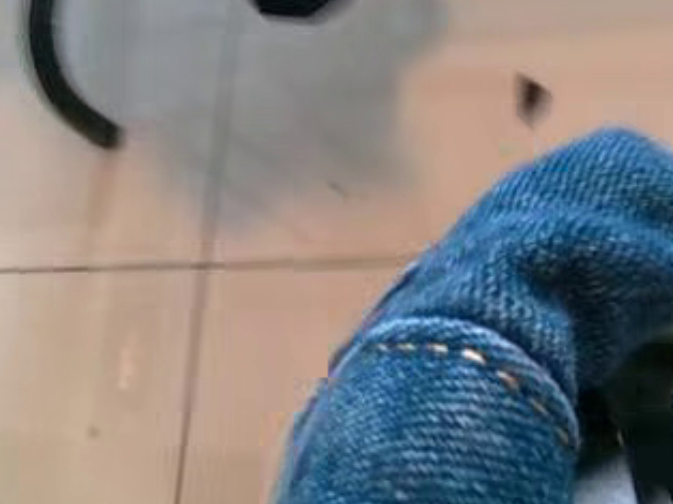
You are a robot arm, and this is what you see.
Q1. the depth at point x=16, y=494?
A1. 90.1 cm

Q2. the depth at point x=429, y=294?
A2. 7.9 cm

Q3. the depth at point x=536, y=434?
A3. 6.9 cm

